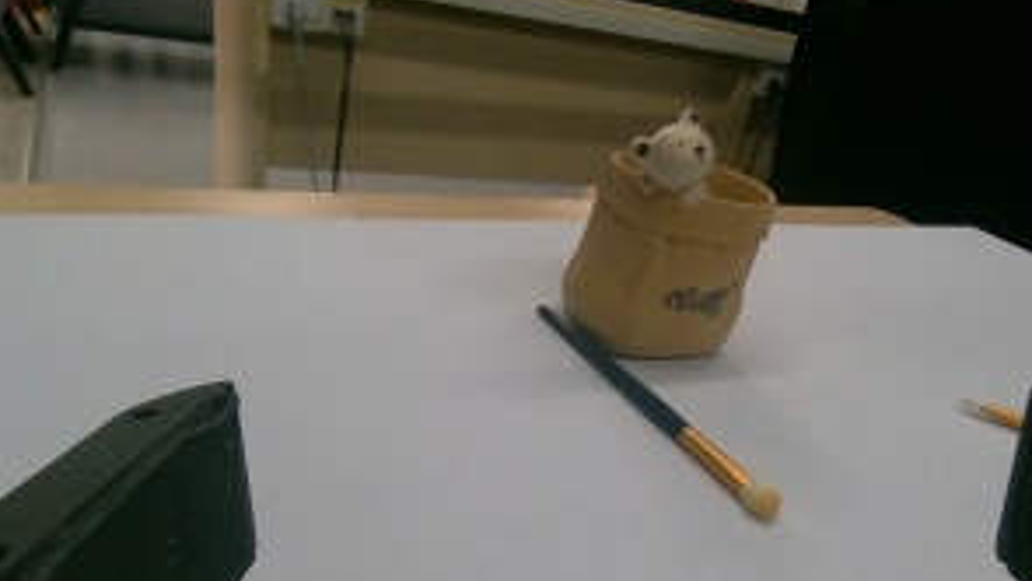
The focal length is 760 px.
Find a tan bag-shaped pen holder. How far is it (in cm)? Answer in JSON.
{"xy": [666, 253], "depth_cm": 31.8}
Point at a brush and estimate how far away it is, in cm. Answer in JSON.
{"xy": [760, 495], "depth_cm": 26.1}
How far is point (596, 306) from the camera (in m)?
0.338
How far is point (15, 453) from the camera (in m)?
0.217
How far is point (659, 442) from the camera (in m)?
0.290
